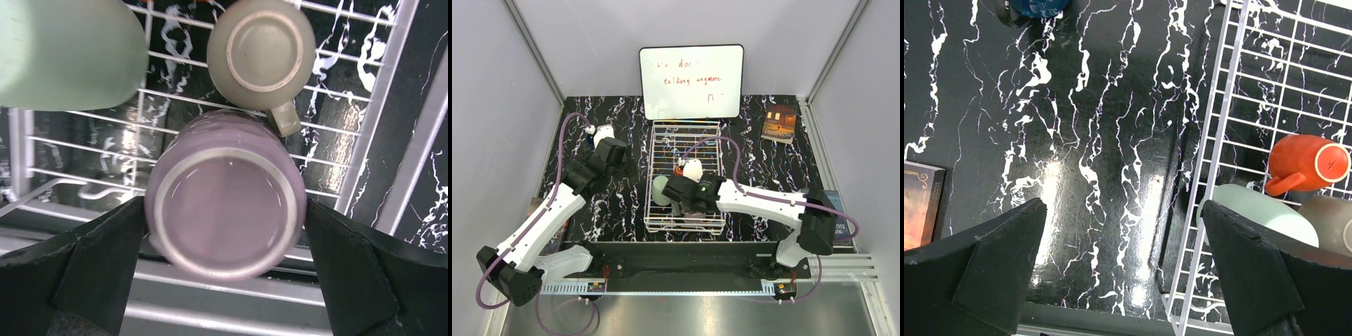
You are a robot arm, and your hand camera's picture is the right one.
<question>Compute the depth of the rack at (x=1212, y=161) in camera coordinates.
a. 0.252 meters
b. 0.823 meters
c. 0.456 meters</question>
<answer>a</answer>
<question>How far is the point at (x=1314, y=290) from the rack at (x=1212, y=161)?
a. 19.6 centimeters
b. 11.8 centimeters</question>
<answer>a</answer>
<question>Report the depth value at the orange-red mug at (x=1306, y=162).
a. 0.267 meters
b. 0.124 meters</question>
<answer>a</answer>
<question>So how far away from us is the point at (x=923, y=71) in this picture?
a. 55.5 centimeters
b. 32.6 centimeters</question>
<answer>b</answer>
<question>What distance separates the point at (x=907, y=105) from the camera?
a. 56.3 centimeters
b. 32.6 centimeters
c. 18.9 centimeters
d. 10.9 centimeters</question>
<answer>b</answer>
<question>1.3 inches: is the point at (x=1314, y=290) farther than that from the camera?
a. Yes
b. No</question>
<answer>a</answer>
